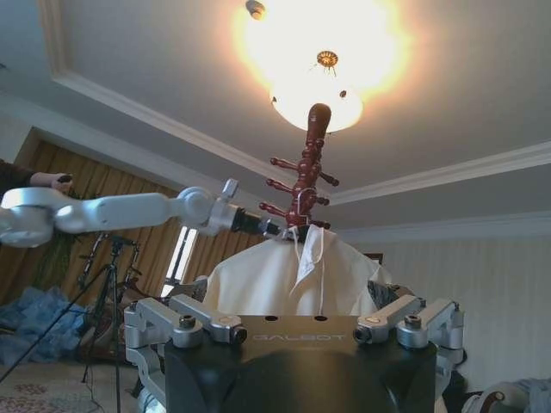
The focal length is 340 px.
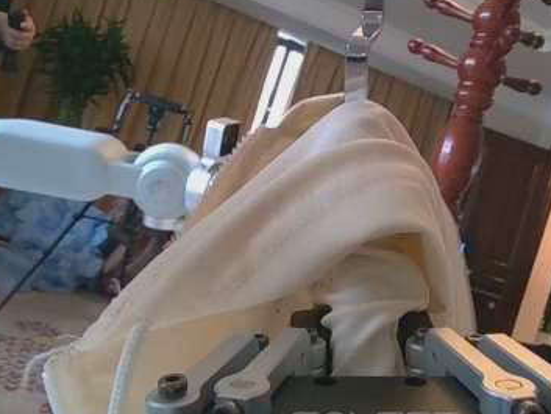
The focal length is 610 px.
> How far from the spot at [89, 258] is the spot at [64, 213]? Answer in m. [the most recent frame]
0.32 meters
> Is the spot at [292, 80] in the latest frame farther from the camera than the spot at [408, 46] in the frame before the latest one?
yes
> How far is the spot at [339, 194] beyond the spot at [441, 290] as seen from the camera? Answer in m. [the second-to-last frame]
0.59 meters
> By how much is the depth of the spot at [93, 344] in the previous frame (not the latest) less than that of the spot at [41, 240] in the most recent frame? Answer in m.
0.61 meters
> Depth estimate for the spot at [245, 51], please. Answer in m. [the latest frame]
5.01 meters
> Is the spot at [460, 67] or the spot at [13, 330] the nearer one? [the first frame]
the spot at [460, 67]
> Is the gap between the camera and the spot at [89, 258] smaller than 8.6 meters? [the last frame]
yes
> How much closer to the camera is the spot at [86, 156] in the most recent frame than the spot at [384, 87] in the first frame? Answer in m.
1.57 meters
